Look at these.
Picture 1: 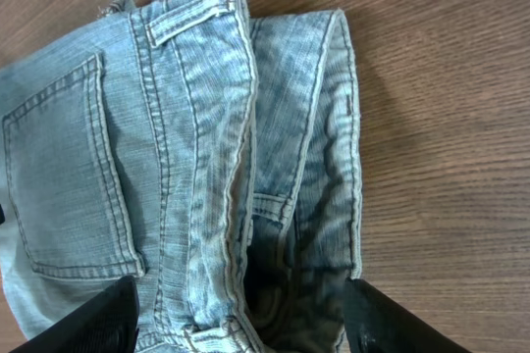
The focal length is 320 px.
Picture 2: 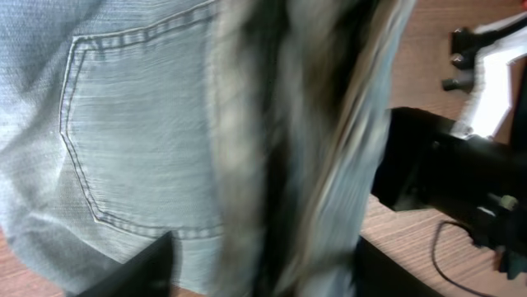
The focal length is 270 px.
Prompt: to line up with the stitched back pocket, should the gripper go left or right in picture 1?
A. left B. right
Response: A.

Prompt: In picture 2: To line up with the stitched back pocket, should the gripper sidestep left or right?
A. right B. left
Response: B.

